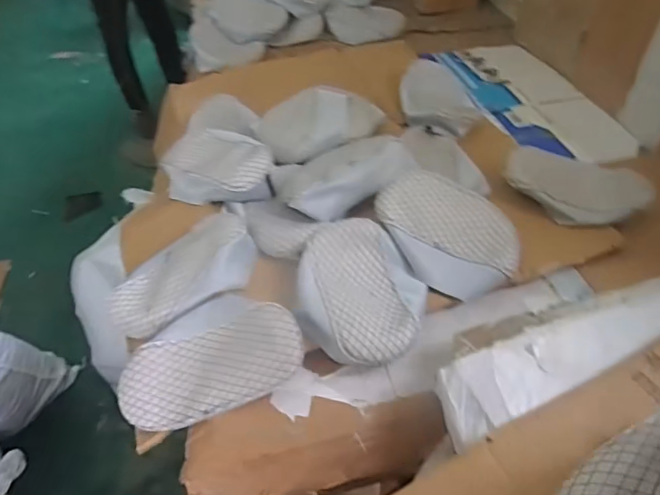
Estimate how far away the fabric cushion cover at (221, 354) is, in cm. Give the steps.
Edge pixels: (116, 396), (297, 324)
True span ≈ 33.0 cm
Span in pixels = √((297 - 116)² + (396 - 324)²) = 195 px
Focal length ≈ 510 px
Depth = focal length · true span / span in pixels = 510 · 33.0 / 195 = 86.3 cm
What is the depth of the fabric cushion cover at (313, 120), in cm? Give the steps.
Edge pixels: (262, 142), (368, 100)
True span ≈ 28.5 cm
Span in pixels = √((368 - 262)² + (142 - 100)²) = 114 px
Depth = focal length · true span / span in pixels = 510 · 28.5 / 114 = 127.5 cm
